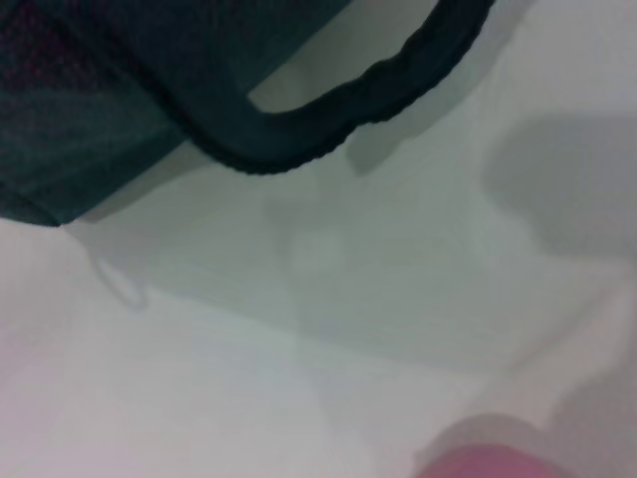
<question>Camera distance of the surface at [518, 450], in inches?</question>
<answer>Depth: 9 in.</answer>
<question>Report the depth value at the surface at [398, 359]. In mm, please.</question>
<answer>Estimated at 235 mm.</answer>
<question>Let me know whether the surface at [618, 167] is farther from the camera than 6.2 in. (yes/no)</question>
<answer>yes</answer>
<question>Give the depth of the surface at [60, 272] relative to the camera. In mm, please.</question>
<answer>It's 252 mm away.</answer>
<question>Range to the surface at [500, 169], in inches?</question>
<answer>The surface at [500, 169] sits about 10 in away.</answer>
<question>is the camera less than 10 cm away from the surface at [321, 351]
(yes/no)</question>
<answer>no</answer>
